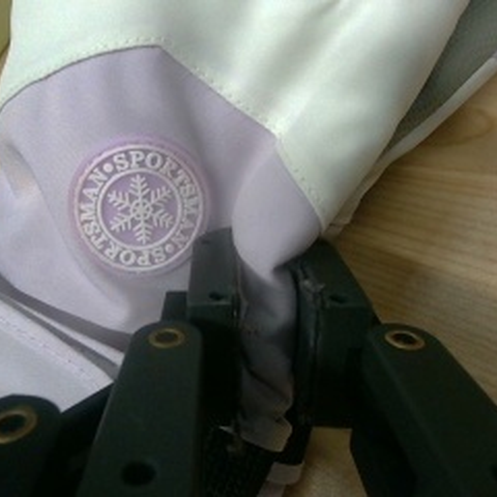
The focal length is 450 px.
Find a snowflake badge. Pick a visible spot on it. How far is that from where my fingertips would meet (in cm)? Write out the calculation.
Where the fingertips would meet: at (250, 274), depth ≈ 11.2 cm
Snowflake badge: at (139, 206), depth ≈ 9.2 cm
Forward = object depth - fingertip depth = 9.2 - 11.2 = -2.0 cm
Right of the fingertips ≈ -2.4 cm
Down from the fingertips ≈ -1.5 cm
Distance = √(forward² + right² + down²) = √((-2.0)² + (-2.4)² + (-1.5)²) = 3.5 cm
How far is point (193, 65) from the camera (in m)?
0.087
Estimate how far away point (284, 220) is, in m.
0.088
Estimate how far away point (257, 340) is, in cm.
9.0
